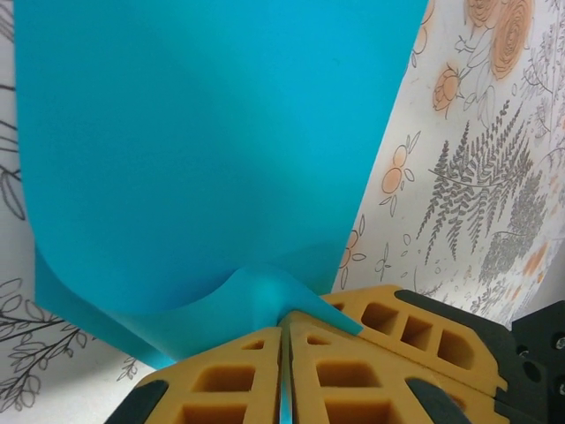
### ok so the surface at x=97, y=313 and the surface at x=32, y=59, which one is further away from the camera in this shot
The more distant is the surface at x=97, y=313.

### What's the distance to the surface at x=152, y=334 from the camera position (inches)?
It's about 3.2 in away.

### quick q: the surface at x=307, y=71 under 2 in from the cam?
no

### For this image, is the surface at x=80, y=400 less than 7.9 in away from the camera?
yes

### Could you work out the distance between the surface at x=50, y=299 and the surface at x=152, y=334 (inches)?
Roughly 0.9 in.

